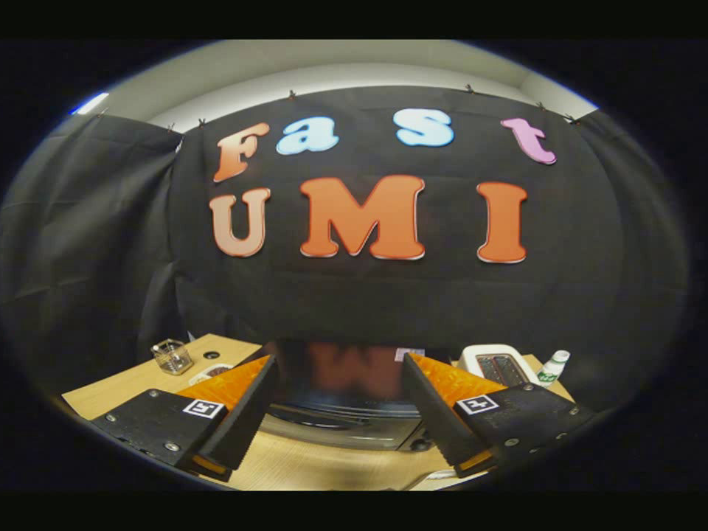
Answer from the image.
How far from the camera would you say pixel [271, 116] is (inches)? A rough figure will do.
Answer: 31 in
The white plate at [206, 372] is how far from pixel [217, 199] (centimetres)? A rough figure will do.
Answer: 77 cm
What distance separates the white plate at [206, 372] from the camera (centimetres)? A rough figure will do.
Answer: 56 cm
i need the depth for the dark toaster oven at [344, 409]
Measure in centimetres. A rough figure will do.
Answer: 26 cm
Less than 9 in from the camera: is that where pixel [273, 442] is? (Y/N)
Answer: N
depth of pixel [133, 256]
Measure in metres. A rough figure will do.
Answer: 0.77 m
